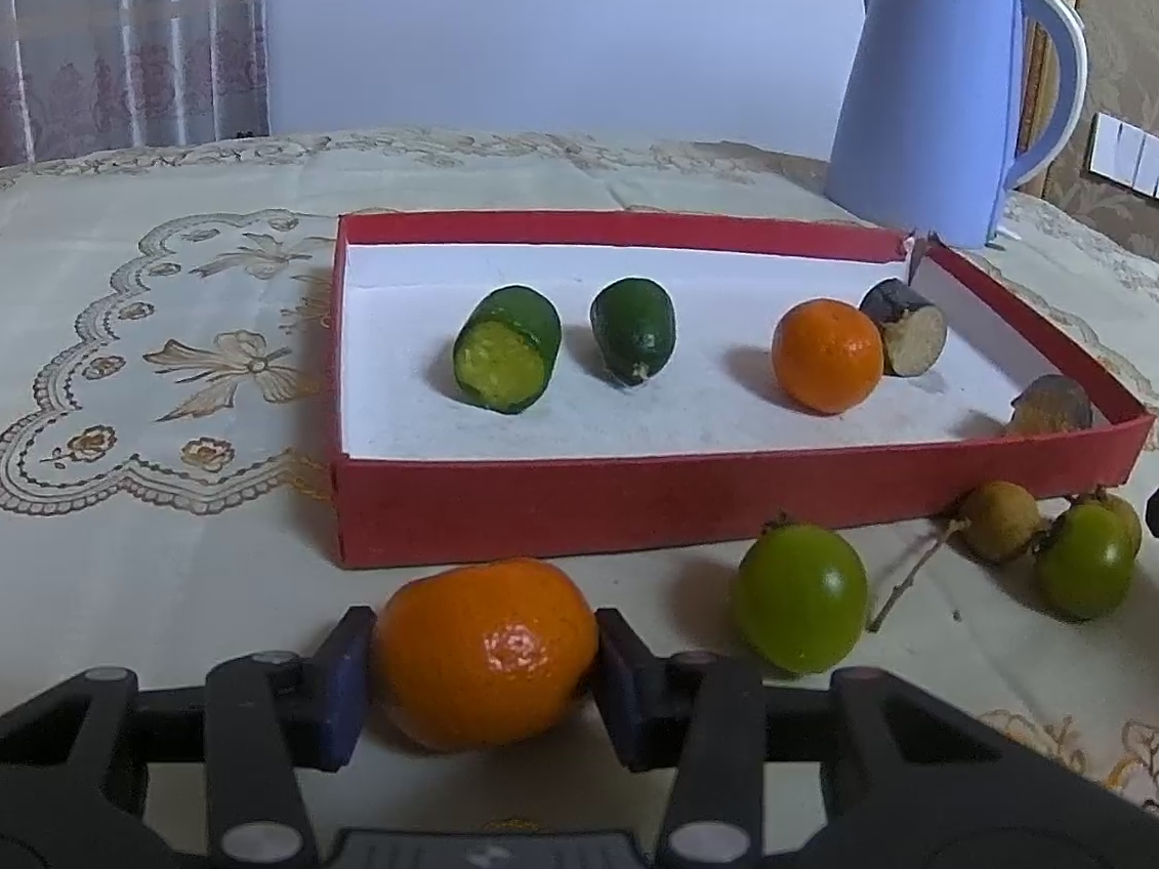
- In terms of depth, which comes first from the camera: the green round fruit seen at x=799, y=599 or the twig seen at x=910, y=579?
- the green round fruit
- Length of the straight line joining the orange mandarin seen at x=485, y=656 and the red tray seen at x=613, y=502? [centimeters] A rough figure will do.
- 7 centimeters
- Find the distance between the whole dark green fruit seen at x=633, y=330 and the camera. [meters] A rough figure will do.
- 0.26 meters
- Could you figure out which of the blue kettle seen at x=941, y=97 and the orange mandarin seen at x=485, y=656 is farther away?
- the blue kettle
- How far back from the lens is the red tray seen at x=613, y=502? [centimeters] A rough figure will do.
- 19 centimeters
